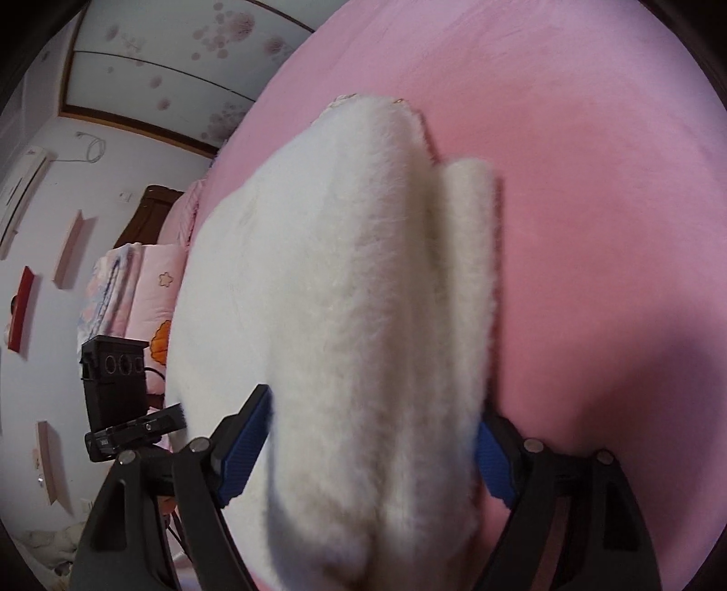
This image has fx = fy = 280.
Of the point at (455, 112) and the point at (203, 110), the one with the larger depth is the point at (203, 110).
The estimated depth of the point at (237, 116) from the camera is 1580 mm.
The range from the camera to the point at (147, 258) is 855 mm.
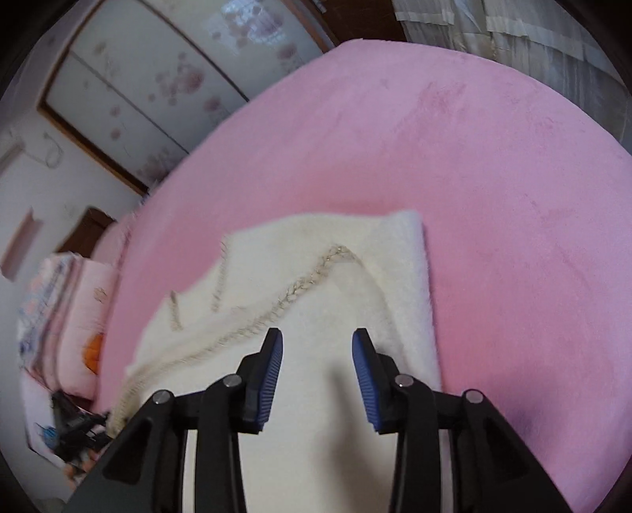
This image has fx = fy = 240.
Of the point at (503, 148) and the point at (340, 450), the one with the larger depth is the point at (503, 148).
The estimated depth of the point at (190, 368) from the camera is 273 mm.
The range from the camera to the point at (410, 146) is 243 mm.
